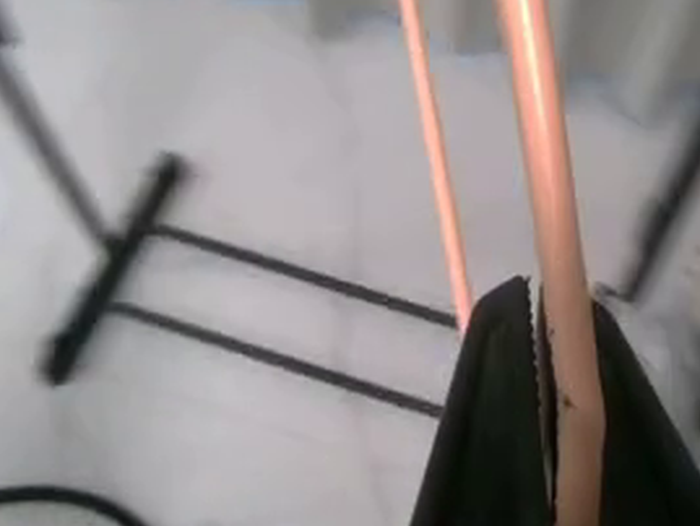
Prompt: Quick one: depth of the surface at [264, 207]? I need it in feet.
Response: Approx. 4.6 ft

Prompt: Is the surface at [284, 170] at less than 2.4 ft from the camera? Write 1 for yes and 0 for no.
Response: 0

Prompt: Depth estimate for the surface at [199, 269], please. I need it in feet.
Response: Approx. 4.4 ft

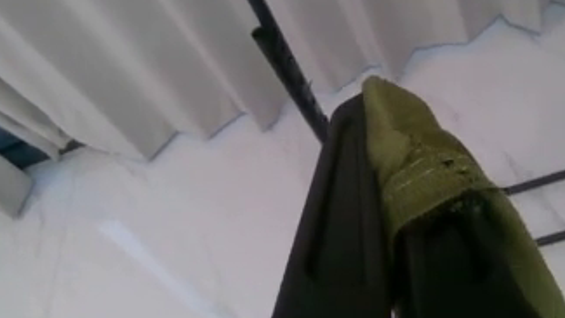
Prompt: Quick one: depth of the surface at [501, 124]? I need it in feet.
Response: Approx. 4.6 ft

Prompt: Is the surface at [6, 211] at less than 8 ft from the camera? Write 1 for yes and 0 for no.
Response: 1

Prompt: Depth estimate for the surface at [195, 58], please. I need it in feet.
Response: Approx. 5.2 ft

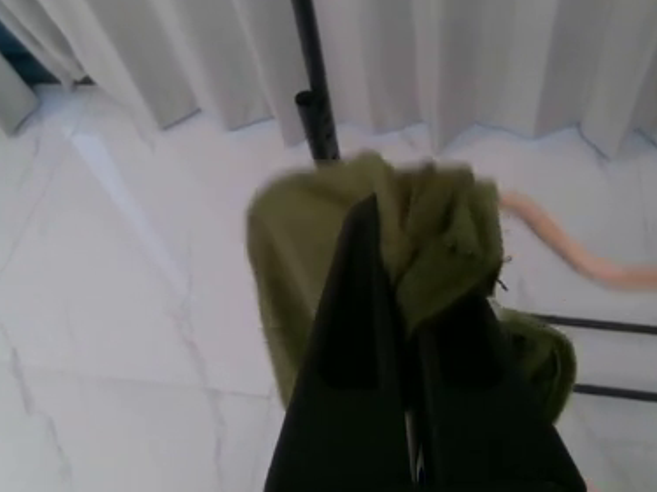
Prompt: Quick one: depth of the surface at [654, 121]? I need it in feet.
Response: Approx. 4.4 ft

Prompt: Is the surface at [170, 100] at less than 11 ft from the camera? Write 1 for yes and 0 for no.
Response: 1

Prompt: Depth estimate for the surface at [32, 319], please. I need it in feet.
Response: Approx. 4.7 ft

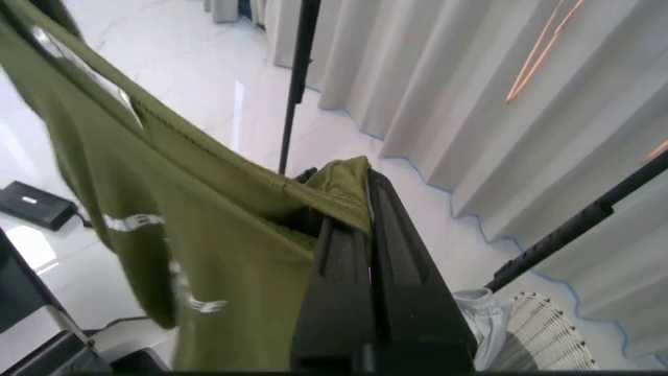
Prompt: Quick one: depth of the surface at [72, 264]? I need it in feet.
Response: Approx. 3.3 ft

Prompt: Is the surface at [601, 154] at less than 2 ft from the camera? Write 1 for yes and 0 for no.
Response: 0

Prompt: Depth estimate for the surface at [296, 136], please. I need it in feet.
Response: Approx. 5.1 ft

